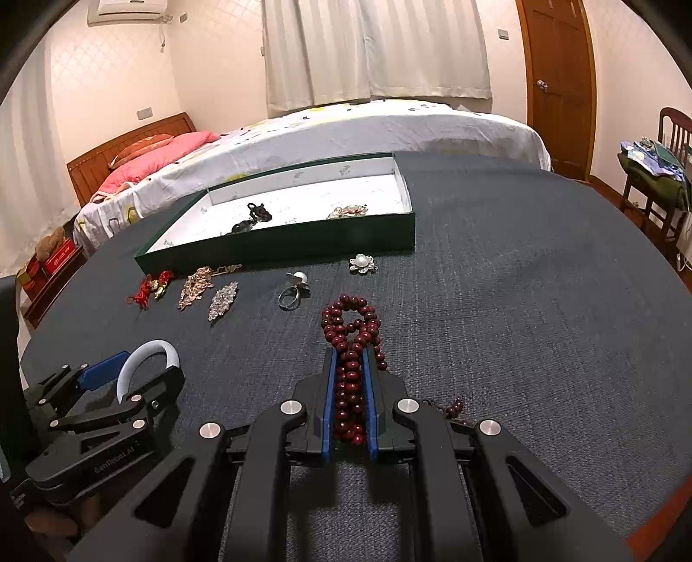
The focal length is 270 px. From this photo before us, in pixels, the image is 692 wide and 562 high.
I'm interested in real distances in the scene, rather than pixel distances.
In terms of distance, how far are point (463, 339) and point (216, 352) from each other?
165 millimetres

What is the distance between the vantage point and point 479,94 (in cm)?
137.1

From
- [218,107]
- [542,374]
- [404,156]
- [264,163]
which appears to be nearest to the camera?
[542,374]

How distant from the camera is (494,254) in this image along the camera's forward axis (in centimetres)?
20.1

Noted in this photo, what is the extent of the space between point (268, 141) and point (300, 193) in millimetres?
372

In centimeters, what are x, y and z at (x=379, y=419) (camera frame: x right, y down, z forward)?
(0.9, 3.7, 7.0)

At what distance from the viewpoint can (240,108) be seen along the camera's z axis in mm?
1693

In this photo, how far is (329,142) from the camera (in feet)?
1.896

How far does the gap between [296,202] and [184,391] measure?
274 millimetres

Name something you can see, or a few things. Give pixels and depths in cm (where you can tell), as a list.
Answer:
- bench (519,324): 14.6 cm
- bangle (149,359)
- crystal brooch (223,301): 20.2 cm
- charms (149,290): 24.4 cm
- ring (289,298)
- tray (277,249): 23.2 cm

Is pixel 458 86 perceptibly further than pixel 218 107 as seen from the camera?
No

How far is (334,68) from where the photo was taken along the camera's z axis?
139.1 centimetres

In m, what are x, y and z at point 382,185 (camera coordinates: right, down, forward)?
(0.045, -0.142, 0.340)

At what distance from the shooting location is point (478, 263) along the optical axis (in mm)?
196

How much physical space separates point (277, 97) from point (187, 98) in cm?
94.6

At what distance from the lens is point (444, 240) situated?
0.226 meters

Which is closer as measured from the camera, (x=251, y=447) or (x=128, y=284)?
(x=251, y=447)

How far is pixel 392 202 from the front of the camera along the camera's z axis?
29.5cm
